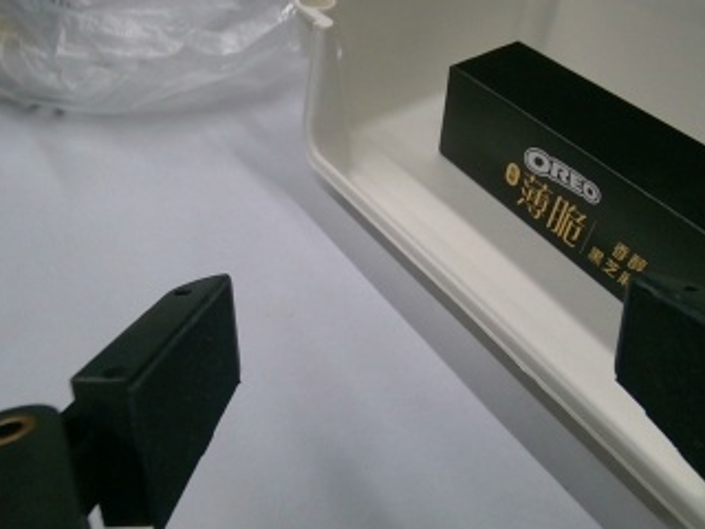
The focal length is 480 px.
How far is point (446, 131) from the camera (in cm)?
26.3
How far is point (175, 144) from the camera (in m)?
0.272
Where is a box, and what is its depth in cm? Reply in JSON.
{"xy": [635, 188], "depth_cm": 18.4}
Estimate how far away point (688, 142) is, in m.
0.202
